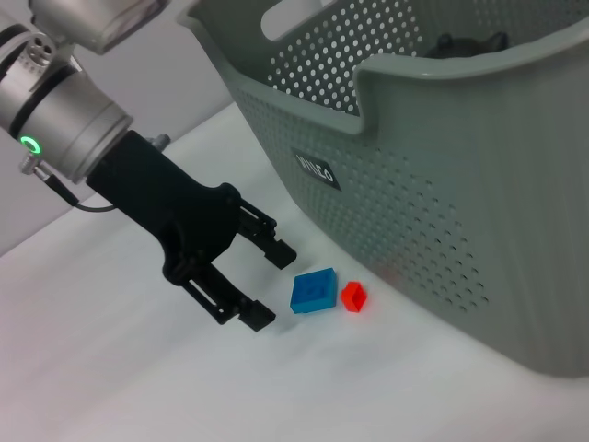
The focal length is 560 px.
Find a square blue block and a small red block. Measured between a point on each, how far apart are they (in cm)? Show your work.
Square blue block: at (316, 289), depth ~ 41.1 cm
Small red block: at (354, 296), depth ~ 38.3 cm
Gap in the image plane ~ 2.6 cm
Depth gap = 41.1 - 38.3 = 2.8 cm
Total distance = sqrt(gap in the image plane**2 + depth gap**2) = sqrt(2.6**2 + 2.8**2) = 3.8 cm
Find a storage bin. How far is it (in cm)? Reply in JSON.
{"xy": [443, 169], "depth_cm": 22.4}
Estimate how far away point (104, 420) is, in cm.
42.0
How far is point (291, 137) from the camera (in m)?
0.35
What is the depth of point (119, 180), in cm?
32.8
